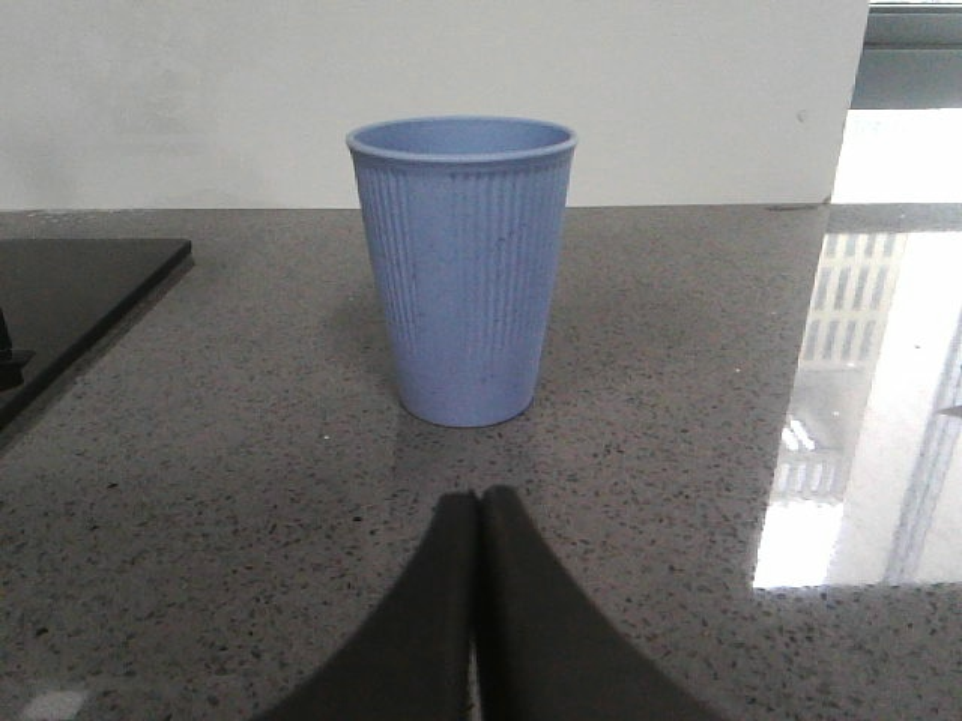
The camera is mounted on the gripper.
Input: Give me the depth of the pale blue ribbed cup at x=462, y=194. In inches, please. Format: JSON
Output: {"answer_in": 9.1}
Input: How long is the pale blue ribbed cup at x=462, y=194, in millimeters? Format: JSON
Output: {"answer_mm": 123}
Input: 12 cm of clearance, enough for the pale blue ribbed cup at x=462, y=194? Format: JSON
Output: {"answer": true}
